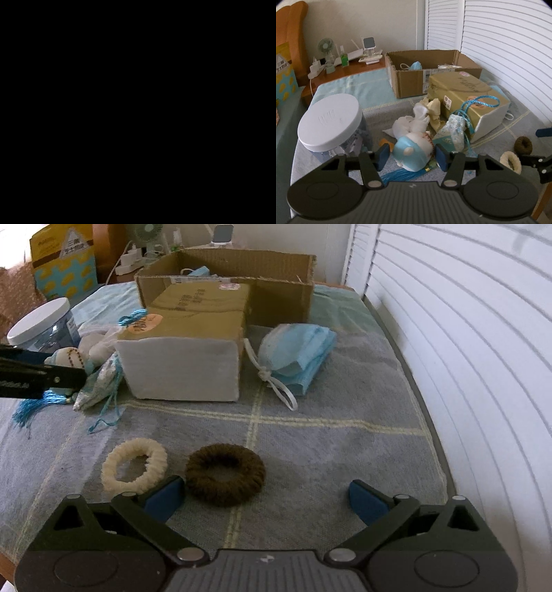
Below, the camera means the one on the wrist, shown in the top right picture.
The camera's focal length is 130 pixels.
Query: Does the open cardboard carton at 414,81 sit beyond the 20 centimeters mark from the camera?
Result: yep
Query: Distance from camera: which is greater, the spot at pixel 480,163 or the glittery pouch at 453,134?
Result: the glittery pouch at 453,134
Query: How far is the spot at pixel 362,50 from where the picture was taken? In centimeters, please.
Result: 71.6 centimeters
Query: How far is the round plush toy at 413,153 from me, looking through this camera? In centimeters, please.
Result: 13.3 centimeters
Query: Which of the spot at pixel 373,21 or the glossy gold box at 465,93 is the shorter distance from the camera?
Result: the glossy gold box at 465,93
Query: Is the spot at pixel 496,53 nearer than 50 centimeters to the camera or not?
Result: yep
